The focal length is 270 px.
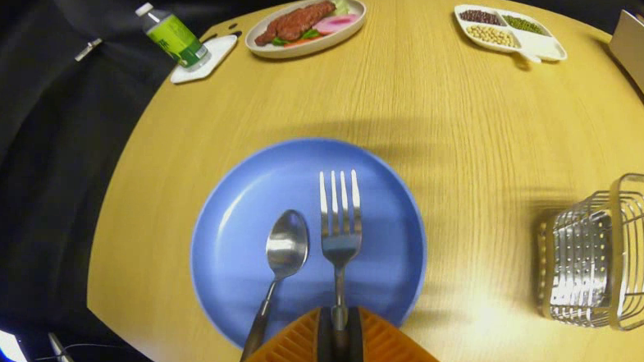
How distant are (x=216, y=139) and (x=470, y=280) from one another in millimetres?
334

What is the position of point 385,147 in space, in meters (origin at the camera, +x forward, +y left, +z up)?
(0.247, -0.060, 0.037)

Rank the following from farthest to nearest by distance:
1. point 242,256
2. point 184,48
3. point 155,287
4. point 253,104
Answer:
point 184,48, point 253,104, point 155,287, point 242,256

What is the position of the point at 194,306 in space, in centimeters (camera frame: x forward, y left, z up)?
(23.1, 13.8, -14.6)

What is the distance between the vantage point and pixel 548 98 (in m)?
0.210

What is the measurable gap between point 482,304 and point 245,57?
0.520 metres

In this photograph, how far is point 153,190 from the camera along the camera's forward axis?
33.2 cm

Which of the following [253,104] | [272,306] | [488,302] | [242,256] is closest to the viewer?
[488,302]

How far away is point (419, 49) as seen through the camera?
0.300m

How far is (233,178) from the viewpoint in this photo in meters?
0.254

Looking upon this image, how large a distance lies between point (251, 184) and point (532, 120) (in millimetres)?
297

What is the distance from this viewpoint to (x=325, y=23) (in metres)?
0.376

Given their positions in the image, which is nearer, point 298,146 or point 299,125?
point 298,146

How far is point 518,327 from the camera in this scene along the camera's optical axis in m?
0.136

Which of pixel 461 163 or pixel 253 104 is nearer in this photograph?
pixel 461 163

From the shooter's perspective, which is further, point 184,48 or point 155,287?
point 184,48

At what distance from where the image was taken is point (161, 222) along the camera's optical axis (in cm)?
29.9

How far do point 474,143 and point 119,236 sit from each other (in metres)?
0.488

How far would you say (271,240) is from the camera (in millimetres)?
225

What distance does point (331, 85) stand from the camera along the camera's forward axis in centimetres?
31.1

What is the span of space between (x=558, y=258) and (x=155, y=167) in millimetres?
491

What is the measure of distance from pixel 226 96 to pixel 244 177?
199 mm

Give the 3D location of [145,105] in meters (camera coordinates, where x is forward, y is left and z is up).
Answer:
(0.764, 0.621, 0.320)
